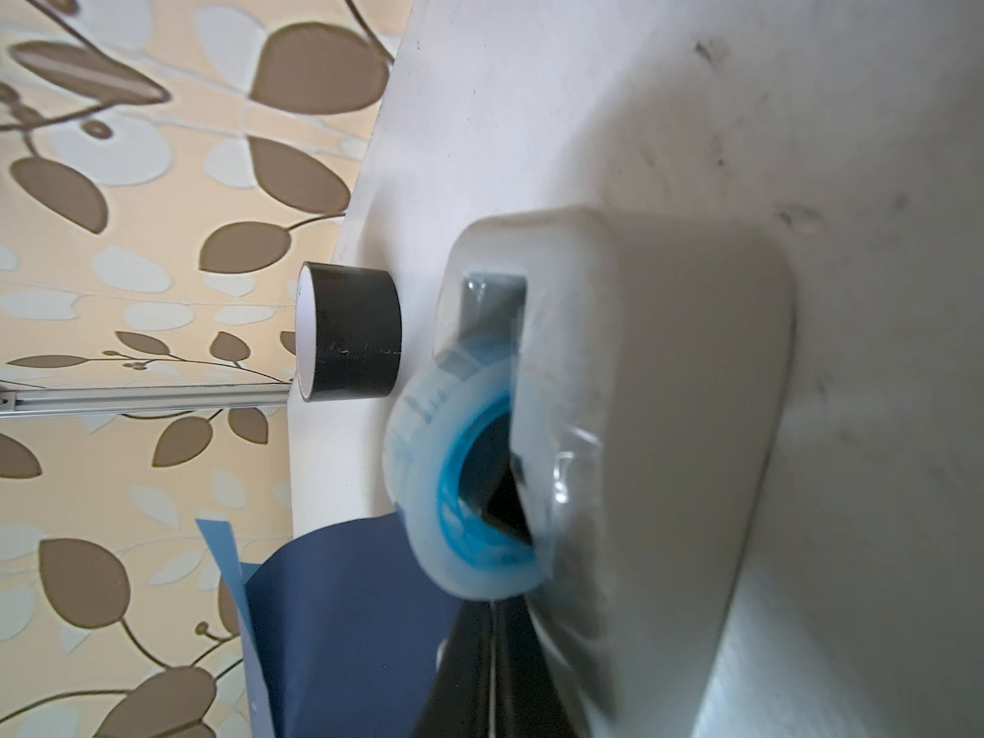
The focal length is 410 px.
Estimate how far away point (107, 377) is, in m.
0.65
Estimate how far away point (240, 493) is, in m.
0.75
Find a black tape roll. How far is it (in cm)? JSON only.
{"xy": [352, 333], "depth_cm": 24.2}
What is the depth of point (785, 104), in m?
0.08
